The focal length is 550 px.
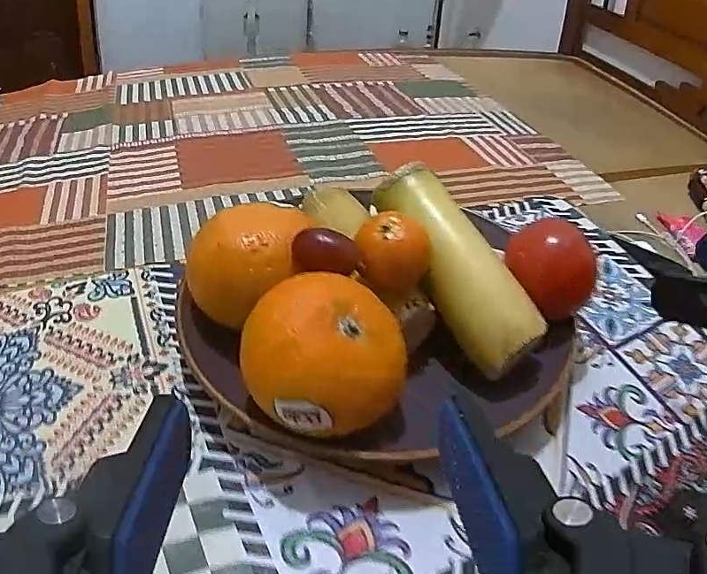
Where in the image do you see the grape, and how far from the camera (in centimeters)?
(323, 251), 21.7 centimeters

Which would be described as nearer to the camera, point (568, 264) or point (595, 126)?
point (568, 264)

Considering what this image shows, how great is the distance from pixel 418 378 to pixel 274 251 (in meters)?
0.086

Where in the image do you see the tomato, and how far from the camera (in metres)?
[551, 269], 0.237 metres

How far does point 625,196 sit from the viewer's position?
0.833 meters

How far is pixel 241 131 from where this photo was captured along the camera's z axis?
0.892 m

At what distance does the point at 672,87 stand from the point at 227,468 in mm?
1543

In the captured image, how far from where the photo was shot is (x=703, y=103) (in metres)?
1.165

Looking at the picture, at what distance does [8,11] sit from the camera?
6.320 feet

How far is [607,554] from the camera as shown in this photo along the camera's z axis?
68mm

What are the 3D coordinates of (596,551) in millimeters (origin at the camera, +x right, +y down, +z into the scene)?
(37, 40, 69)

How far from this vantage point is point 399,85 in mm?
1138

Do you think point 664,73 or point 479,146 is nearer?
point 479,146

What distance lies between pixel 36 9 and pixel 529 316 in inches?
105.50

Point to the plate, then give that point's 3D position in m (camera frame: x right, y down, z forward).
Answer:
(529, 397), at (0.075, 0.047, 0.219)

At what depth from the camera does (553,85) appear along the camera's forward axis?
129.2 centimetres

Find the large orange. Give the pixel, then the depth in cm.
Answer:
[323,353], 18.1 cm

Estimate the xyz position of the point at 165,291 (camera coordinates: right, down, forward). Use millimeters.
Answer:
(-106, 3, 294)

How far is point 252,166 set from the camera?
79.6 centimetres

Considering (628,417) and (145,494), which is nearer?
(145,494)

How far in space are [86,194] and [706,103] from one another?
4.710ft
